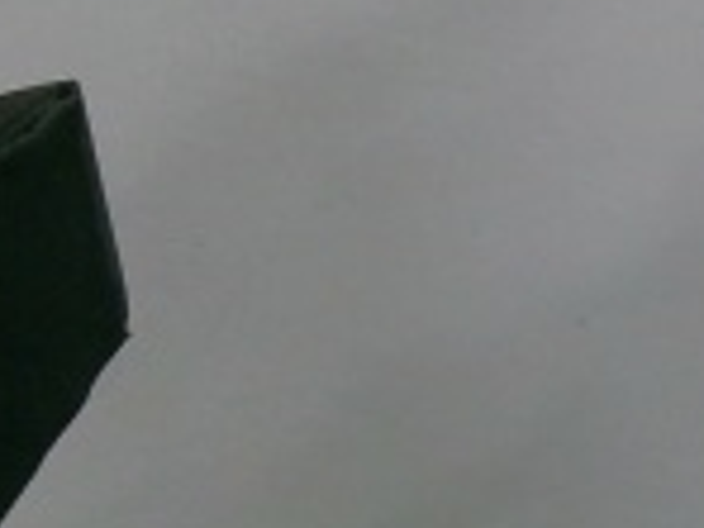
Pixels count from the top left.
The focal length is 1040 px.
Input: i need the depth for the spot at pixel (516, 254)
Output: 18 cm.
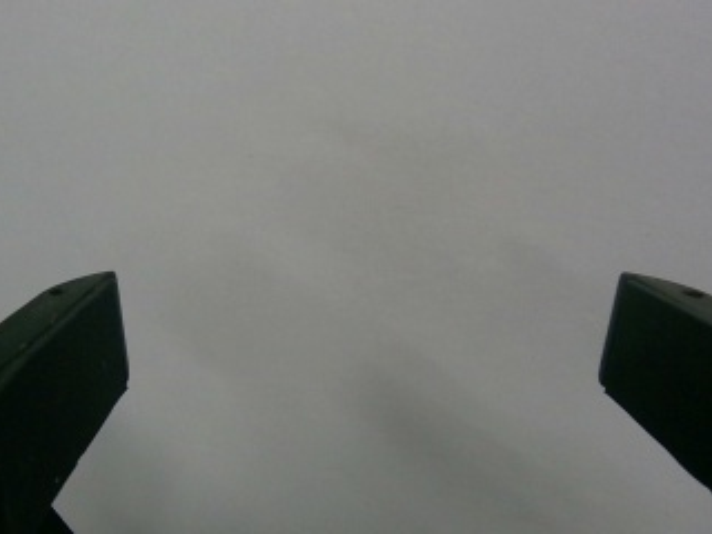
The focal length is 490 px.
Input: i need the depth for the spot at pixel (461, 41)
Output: 23 cm.
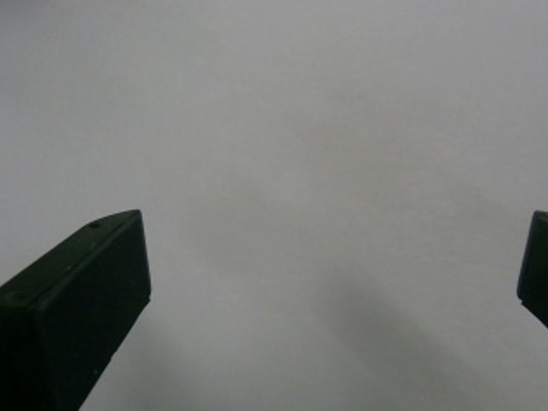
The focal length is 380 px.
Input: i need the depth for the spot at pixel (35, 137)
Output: 21 cm.
